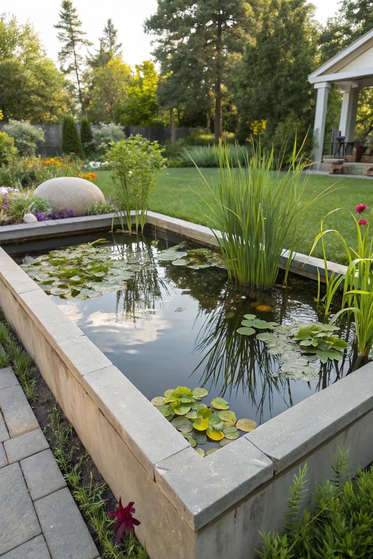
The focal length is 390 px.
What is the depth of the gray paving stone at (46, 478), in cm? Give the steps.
Edges: (33, 454), (50, 494)
Actual size ≈ 18.5 cm
Apparent size = √((50 − 33)² + (494 − 454)²) = 43 px
Depth = focal length × actual size ÷ apparent size = 390 × 18.5 ÷ 43 = 167.8 cm
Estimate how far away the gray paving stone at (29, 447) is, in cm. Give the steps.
Edges: (5, 453), (45, 438)
Actual size ≈ 20.3 cm
Apparent size = √((45 − 5)² + (453 − 438)²) = 43 px
Depth = focal length × actual size ÷ apparent size = 390 × 20.3 ÷ 43 = 184.1 cm
